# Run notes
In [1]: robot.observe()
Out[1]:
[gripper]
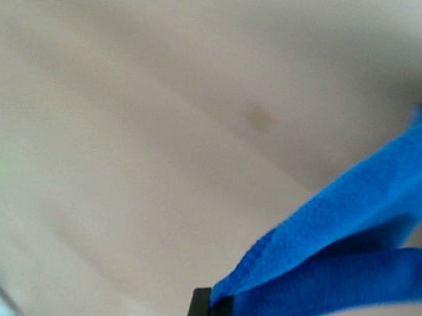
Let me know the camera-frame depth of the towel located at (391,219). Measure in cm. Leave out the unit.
29
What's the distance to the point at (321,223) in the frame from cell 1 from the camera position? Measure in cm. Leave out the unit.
21
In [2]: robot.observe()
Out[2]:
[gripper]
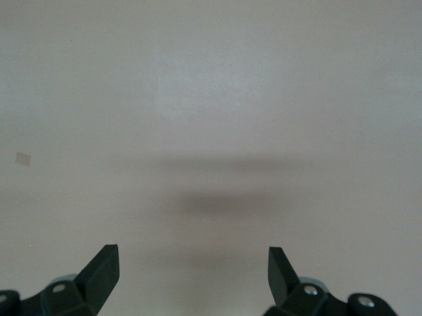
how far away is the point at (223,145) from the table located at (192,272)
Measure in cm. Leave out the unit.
29
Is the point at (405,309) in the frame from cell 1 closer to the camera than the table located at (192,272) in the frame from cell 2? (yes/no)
yes
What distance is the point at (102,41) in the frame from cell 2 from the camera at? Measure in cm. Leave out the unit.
49
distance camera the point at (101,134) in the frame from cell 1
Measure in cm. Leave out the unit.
58
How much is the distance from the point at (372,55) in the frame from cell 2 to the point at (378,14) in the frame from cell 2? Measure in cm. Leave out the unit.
7
